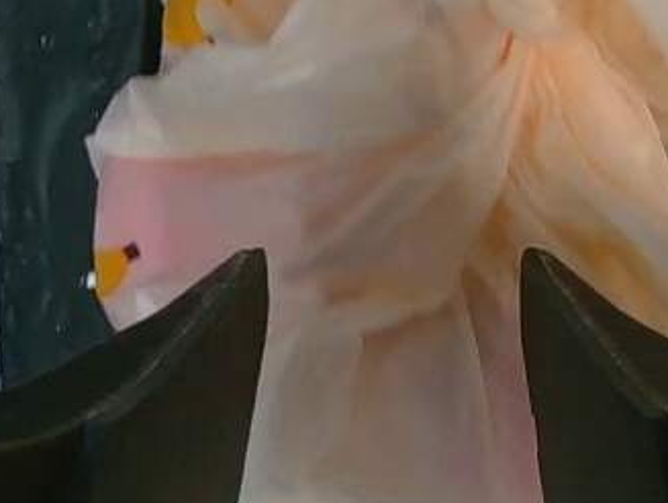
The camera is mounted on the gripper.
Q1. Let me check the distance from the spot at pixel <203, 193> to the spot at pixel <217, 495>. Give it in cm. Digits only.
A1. 8.8

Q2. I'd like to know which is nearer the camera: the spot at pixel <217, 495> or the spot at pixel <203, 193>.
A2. spot at pixel <217, 495>

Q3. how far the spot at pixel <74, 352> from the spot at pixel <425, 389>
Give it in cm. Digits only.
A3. 19.1

